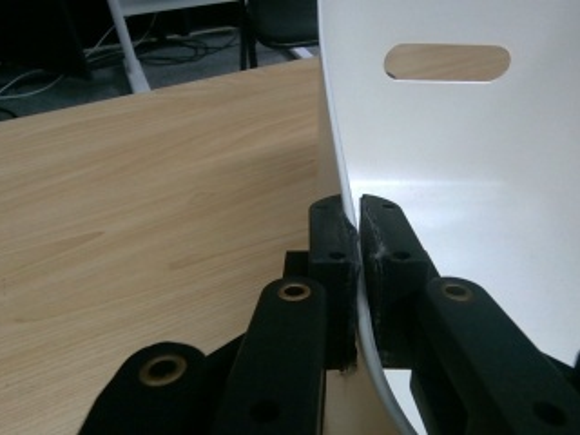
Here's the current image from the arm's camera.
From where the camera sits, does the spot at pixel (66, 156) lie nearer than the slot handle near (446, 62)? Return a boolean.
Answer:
True
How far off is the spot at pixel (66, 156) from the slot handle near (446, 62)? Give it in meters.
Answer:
0.439 meters.
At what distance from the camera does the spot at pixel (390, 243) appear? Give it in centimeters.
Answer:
8.0 centimeters.
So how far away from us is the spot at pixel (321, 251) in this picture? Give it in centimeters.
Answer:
8.0 centimeters.
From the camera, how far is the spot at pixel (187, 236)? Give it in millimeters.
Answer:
286 millimeters.
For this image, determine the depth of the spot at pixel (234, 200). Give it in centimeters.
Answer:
31.2 centimeters.
